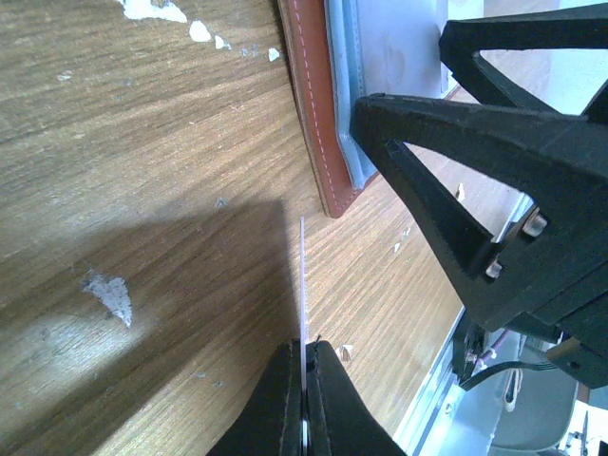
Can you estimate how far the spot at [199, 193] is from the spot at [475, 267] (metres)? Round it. I'd say 0.08 m.
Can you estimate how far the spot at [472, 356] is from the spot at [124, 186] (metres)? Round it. I'd say 0.36 m.
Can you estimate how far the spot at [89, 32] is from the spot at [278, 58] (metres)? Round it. I'd say 0.05 m.
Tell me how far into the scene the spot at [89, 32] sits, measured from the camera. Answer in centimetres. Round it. Its depth is about 6 cm.
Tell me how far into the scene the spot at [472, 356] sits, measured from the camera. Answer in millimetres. Estimated at 352 mm.
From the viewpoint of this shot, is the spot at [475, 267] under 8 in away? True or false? True
